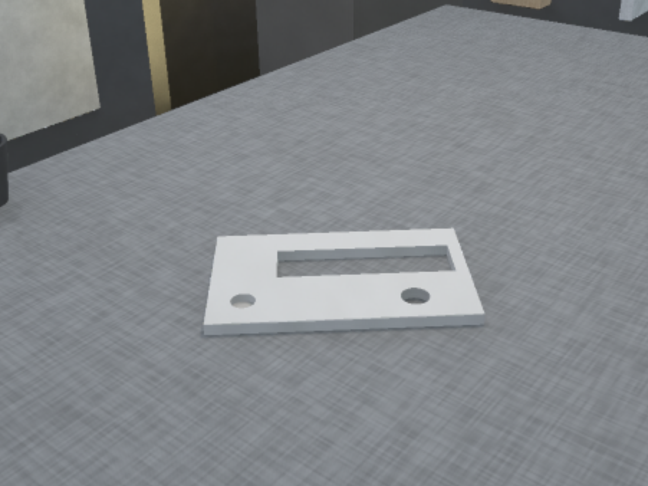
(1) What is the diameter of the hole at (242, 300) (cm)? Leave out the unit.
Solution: 1.7
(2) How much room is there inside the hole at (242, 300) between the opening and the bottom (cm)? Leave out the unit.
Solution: 0.6
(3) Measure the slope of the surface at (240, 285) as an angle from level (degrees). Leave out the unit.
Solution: 0
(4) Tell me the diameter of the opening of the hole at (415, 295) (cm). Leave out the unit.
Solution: 2.0
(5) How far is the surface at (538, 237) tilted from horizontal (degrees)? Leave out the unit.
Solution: 0
